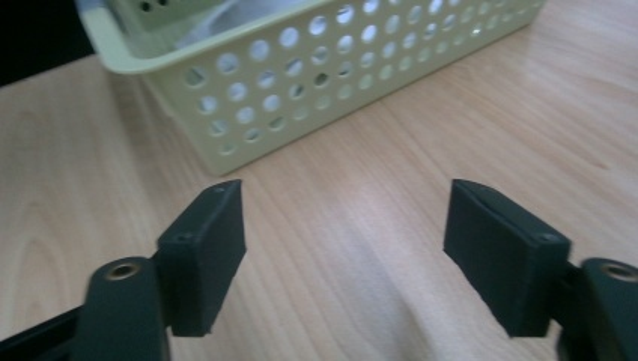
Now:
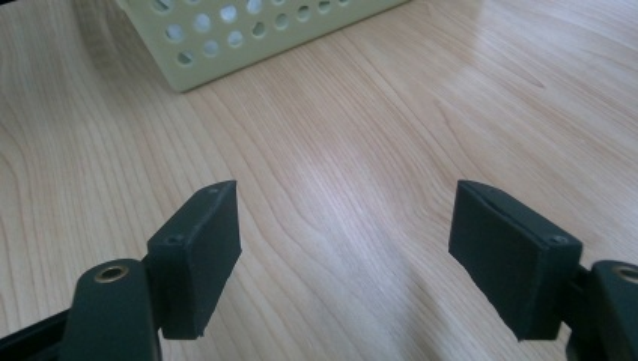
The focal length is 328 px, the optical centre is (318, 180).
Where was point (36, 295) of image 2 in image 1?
out of view
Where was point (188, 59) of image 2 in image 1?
[230, 147]
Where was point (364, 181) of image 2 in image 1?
[421, 286]
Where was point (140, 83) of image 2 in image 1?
[178, 163]
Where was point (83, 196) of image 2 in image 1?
hidden
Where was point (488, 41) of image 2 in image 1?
[537, 111]
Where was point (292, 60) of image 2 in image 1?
[332, 136]
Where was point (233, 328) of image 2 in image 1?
out of view
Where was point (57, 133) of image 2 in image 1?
[98, 222]
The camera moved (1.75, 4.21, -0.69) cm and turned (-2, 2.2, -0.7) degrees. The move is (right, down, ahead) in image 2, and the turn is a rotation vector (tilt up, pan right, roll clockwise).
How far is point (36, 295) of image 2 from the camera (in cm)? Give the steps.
Same point in image 1: out of view, so can't triangulate
Depth by eye ≈ 13.4 cm
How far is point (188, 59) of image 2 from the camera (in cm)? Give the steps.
Same point in image 1: (230, 147)
Lens distortion: small
Without the rotation = (230, 147) rotated by (2, -2.2, 0.7) degrees = (216, 134)
Parallax in y = 134 - 59 = 75 px
Pixels from centre = 134 - 180 = -46 px
Depth = (focal length * move down - pixels from centre * move ahead) / parallax = (328 * 4.21 - (-46) * (-0.69)) / 75 = (1380.88 - 31.74) / 75 = 1349.14 / 75 = 18.0 cm
